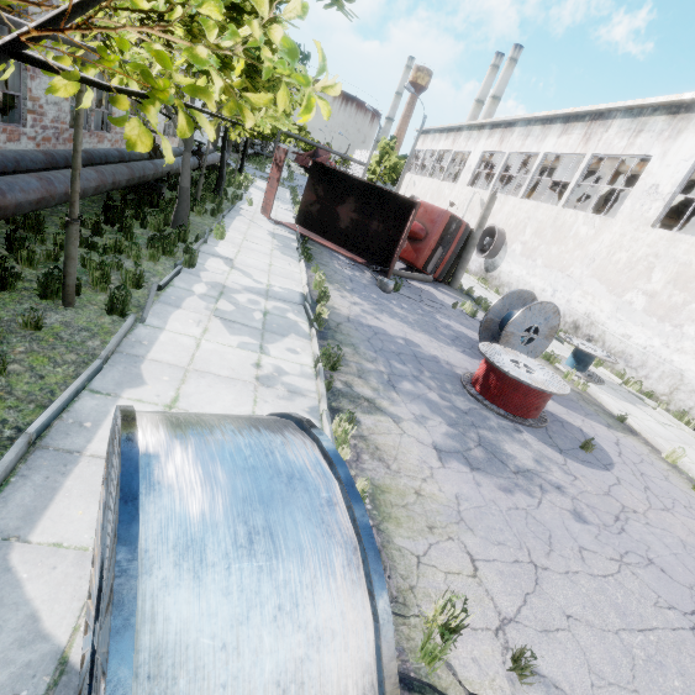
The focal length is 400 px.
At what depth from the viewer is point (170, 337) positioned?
247 inches

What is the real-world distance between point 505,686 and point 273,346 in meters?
5.67

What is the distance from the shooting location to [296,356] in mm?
7284

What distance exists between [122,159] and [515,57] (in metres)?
86.4

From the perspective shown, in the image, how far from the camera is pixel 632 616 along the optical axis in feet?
14.7

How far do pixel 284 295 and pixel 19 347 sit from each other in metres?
5.85

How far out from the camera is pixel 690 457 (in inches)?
401

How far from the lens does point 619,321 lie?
16058 millimetres

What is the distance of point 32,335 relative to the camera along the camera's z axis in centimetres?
509

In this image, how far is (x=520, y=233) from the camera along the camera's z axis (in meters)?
23.7

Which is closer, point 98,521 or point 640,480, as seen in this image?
point 98,521

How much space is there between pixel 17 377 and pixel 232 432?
4.09 m

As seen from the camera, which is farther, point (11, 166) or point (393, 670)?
point (11, 166)

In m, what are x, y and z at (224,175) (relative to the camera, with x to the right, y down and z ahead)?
(-5.53, -7.63, 17.87)

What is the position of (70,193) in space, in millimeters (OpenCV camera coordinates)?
(-3740, -2076, 5358)

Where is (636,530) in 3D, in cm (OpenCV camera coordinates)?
(451, 286, 614)

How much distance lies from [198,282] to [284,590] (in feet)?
27.6

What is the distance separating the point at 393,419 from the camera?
650 centimetres

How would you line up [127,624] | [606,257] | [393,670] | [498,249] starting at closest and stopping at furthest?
[127,624], [393,670], [606,257], [498,249]

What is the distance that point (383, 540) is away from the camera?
4.08 m

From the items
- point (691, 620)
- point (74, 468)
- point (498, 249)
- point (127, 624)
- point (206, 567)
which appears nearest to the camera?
point (127, 624)

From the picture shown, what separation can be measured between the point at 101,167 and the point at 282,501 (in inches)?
430

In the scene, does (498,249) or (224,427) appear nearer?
(224,427)
